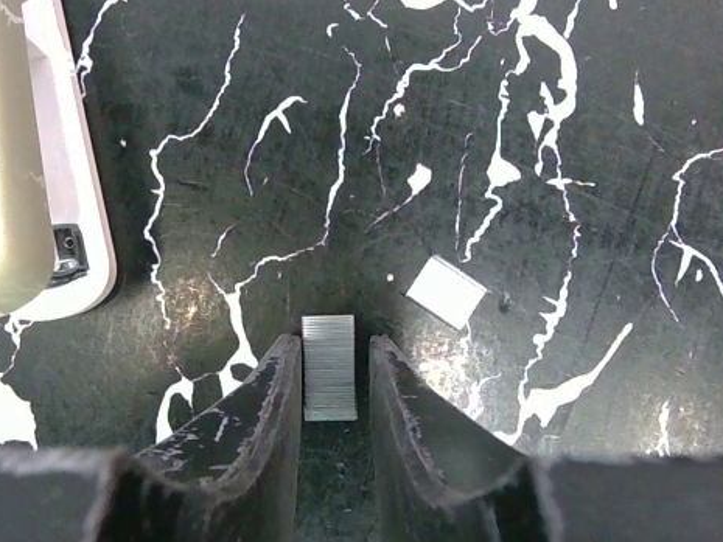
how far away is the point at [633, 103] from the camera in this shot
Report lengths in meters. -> About 0.158 meters.
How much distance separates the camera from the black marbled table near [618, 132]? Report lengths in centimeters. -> I'd say 15.8 centimeters.
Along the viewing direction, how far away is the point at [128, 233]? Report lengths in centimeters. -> Approximately 15.3 centimeters.
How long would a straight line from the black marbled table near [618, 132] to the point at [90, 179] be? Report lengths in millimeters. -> About 132 millimeters.
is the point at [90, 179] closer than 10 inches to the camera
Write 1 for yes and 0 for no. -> 1
